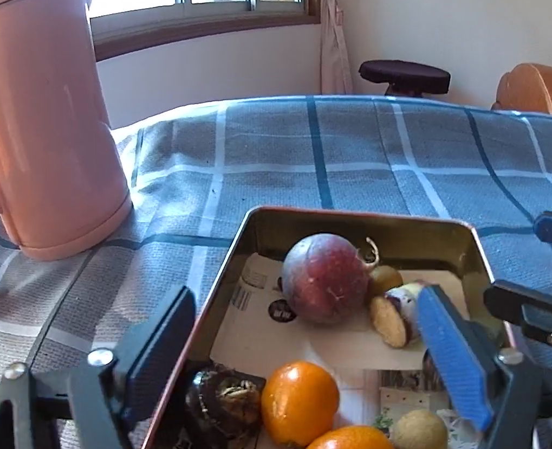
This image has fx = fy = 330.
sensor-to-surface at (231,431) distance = 11.4 centimetres.
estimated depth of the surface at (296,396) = 12.6 centimetres.
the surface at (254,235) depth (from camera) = 22.2 centimetres.
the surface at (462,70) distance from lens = 192.0 centimetres.
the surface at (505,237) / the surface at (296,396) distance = 22.9 centimetres.
